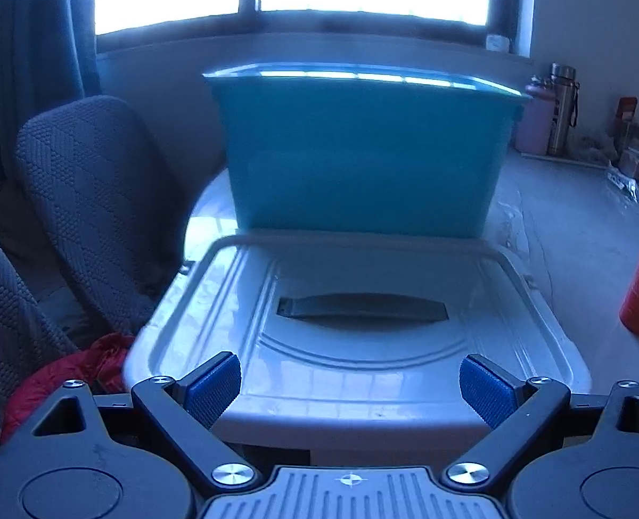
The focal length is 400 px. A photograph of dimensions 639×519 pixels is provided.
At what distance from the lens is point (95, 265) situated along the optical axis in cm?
68.8

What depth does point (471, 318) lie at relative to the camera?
0.29 m

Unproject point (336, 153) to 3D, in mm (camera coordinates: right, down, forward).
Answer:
(15, -97, 356)

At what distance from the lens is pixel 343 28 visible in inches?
37.69

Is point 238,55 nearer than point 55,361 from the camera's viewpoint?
No

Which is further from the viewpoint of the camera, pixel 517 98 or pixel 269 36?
pixel 269 36

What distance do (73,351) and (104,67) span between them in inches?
29.58

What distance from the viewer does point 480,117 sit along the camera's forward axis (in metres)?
0.32

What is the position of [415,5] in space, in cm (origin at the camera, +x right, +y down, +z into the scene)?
(25.0, -70.7, 92.3)

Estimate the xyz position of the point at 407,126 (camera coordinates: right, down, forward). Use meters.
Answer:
(0.076, -0.118, 0.333)

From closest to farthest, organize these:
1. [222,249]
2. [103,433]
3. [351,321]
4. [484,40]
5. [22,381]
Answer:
[103,433] < [351,321] < [222,249] < [22,381] < [484,40]

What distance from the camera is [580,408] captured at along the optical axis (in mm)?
77

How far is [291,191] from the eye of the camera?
1.256 feet

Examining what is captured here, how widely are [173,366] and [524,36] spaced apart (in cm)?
106.0

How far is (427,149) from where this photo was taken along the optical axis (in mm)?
346

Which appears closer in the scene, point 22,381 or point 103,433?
point 103,433

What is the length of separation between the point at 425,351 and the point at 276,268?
0.505 feet

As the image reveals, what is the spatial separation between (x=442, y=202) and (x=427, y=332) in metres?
0.15

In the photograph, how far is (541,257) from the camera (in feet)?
1.32

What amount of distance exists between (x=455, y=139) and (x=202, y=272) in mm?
255

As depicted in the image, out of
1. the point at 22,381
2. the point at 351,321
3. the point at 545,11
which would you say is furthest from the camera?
the point at 545,11

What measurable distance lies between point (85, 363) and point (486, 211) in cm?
64.1

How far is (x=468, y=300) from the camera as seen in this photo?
31.2cm
